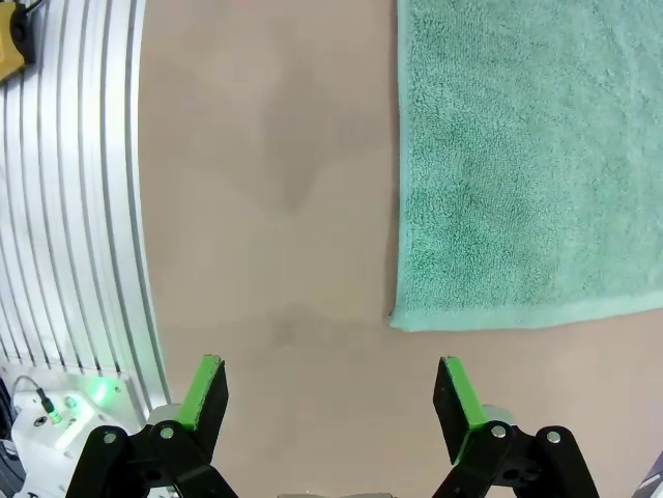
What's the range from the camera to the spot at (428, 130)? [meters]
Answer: 0.192
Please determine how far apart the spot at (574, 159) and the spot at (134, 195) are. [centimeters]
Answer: 37.0
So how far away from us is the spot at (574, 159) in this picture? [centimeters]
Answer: 20.0
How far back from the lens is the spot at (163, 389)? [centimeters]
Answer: 39.4
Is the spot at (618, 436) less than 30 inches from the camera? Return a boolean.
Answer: True
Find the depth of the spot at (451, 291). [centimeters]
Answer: 21.9
